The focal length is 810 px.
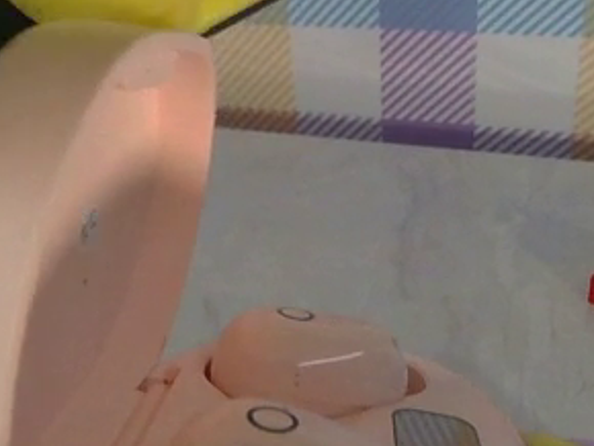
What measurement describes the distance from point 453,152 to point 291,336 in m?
0.600

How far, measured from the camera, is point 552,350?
0.451 m

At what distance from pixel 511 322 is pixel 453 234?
102mm

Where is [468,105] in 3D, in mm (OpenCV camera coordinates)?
(158, -109, 733)

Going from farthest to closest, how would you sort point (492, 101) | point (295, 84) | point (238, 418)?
point (295, 84), point (492, 101), point (238, 418)

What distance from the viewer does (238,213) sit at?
61.0 centimetres

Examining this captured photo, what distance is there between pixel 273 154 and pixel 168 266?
0.595 m

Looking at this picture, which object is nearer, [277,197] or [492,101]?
[277,197]

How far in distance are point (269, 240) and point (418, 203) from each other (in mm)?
117

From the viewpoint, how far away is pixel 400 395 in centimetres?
8.6

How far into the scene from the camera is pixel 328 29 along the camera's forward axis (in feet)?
2.439

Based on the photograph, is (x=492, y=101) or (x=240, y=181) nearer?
(x=240, y=181)

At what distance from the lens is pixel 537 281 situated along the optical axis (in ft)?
1.663

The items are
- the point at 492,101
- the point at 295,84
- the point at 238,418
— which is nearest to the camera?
the point at 238,418

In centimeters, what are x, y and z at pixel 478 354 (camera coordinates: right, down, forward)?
(10.2, 7.4, 45.5)

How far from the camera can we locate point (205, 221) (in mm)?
602

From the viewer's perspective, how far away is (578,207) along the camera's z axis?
0.579 metres

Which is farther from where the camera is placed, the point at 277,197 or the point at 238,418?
the point at 277,197

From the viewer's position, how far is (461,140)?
2.473 feet

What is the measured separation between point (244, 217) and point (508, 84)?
279 mm

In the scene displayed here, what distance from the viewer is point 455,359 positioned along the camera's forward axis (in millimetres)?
453

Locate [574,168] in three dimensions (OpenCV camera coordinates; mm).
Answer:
(219, -43, 628)

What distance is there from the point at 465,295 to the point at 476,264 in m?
0.033
